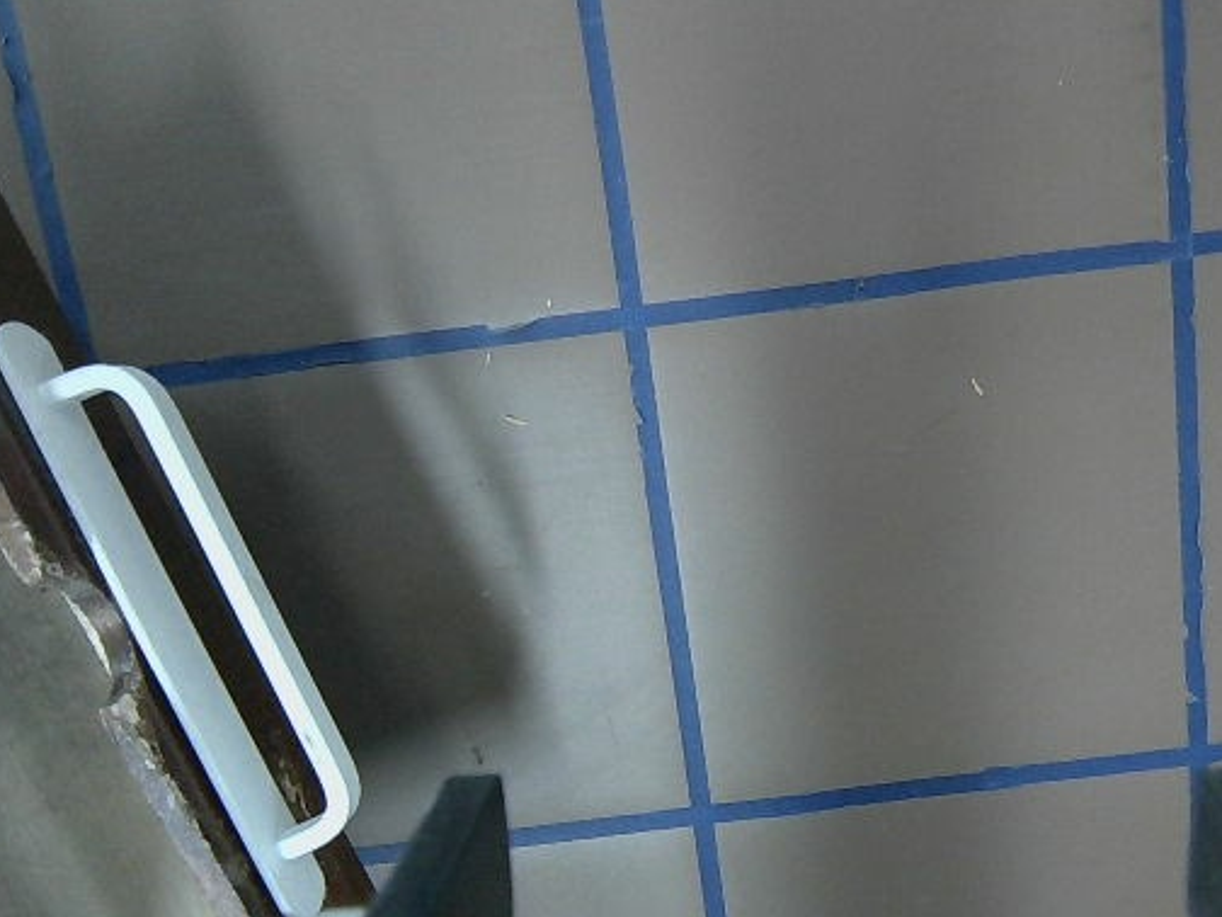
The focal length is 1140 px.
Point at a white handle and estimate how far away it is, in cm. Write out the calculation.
Pixel: (49, 391)
Opposite edges: (78, 369), (316, 846)
Apparent span = √((316 - 78)² + (846 - 369)²) = 533 px
Actual span ≈ 16.3 cm
Distance = focal length × actual span / apparent span = 1140 × 16.3 / 533 = 34.9 cm
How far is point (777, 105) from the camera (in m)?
0.467
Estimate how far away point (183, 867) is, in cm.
38.9
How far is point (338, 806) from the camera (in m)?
0.358
